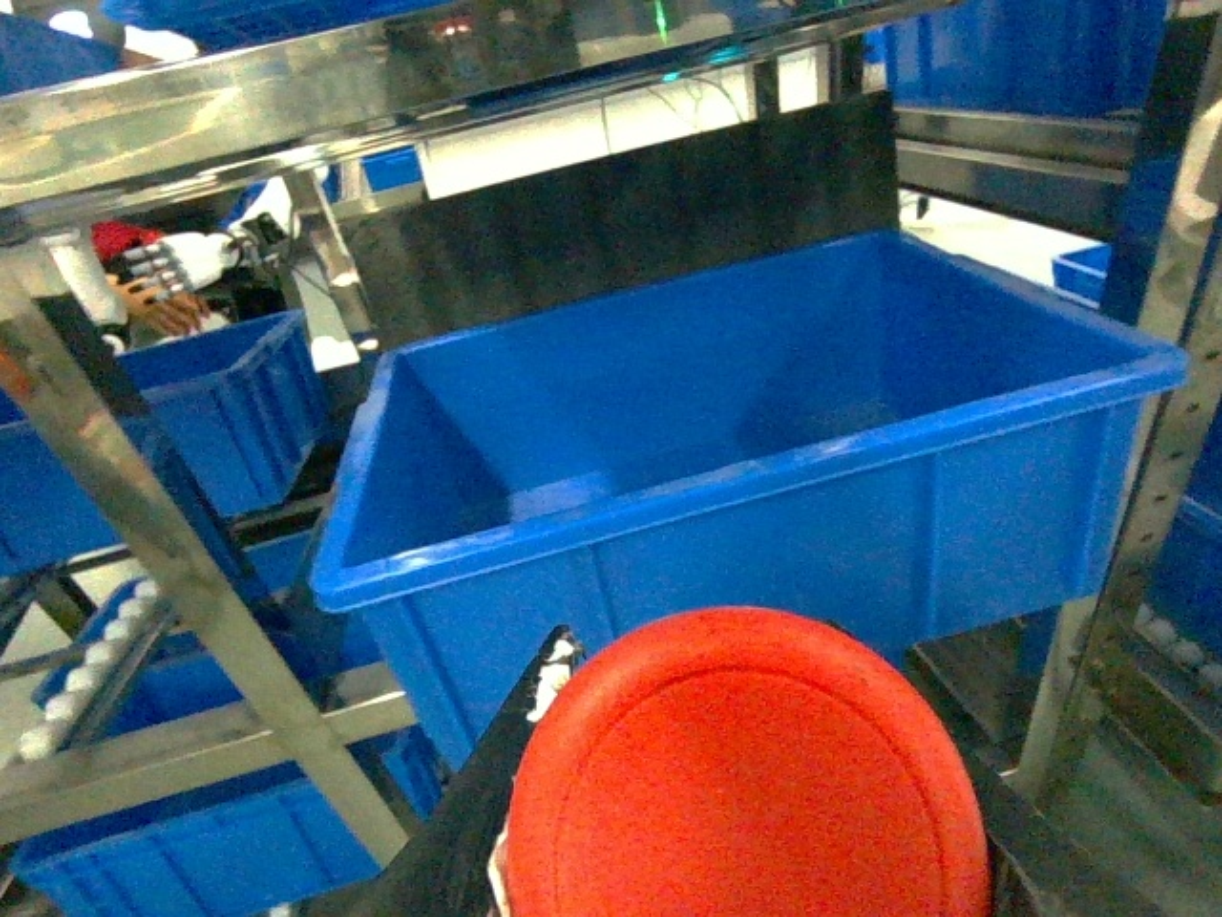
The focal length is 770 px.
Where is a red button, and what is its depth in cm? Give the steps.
Position in the image: (743, 772)
Edges: (522, 762), (963, 762)
Apparent span = 963 - 522 = 441 px
Physical span: about 3.7 cm
Depth = focal length * physical span / apparent span = 770 * 3.7 / 441 = 6.5 cm
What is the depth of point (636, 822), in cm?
6.4
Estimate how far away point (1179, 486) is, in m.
0.68
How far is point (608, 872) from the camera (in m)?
0.06
